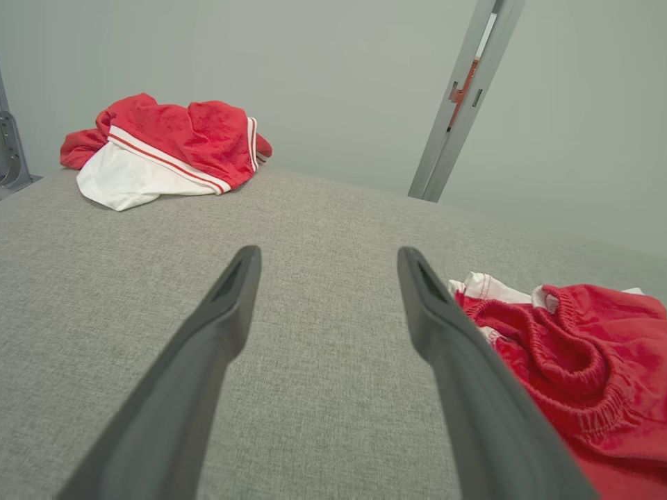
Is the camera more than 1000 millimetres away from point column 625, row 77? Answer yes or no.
no
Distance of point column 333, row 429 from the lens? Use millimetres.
193 millimetres
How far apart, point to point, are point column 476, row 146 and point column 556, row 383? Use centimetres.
62.8 centimetres
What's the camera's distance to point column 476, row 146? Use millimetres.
729 millimetres
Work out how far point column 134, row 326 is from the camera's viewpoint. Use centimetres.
21.3 centimetres
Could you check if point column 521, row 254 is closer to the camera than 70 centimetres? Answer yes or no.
yes
